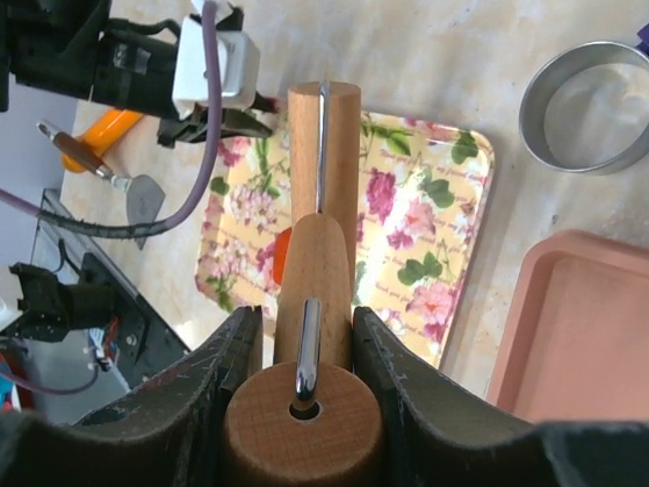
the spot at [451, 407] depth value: 8 cm
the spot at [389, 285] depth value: 39 cm
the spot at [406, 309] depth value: 38 cm
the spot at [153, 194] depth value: 63 cm
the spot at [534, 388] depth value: 31 cm
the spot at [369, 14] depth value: 41 cm
